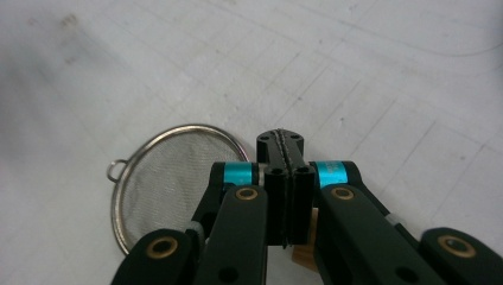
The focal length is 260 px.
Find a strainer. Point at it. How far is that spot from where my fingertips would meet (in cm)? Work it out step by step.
Where the fingertips would meet: pixel (271, 157), depth ~ 11.2 cm
Strainer: pixel (161, 181), depth ~ 13.4 cm
Ahead = object depth - fingertip depth = 13.4 - 11.2 = 2.2 cm
Right of the fingertips ~ -5.5 cm
Down from the fingertips ~ 1.4 cm
Straight-line distance = sqrt(ahead**2 + right**2 + down**2) = sqrt(2.2**2 + (-5.5)**2 + 1.4**2) = 6.1 cm
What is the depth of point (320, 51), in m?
0.148
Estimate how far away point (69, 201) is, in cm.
15.1
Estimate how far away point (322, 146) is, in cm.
12.5
